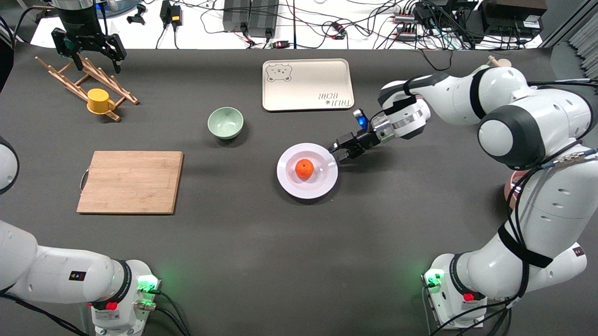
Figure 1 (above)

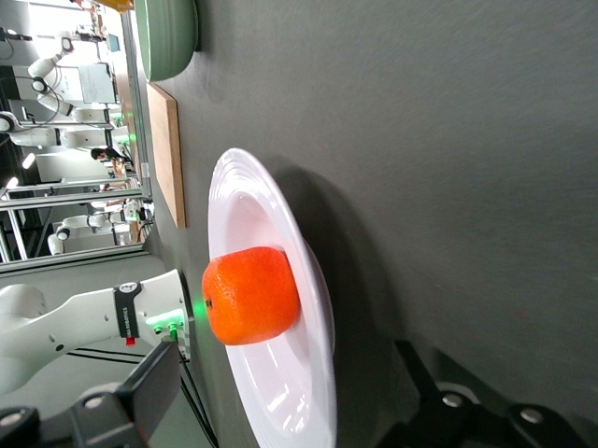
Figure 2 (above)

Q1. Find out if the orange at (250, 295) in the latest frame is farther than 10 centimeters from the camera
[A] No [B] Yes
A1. [B] Yes

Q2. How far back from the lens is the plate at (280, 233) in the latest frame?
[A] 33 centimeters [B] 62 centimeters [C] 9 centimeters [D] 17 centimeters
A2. [D] 17 centimeters

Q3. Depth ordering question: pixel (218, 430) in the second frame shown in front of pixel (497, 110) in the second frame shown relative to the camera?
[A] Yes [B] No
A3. [B] No

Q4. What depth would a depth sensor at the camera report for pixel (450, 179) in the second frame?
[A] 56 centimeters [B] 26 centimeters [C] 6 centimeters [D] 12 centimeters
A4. [D] 12 centimeters

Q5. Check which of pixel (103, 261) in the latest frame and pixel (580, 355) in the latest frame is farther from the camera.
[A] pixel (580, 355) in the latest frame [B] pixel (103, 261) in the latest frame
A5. [B] pixel (103, 261) in the latest frame

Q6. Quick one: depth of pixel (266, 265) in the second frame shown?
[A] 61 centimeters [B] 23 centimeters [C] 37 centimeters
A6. [B] 23 centimeters

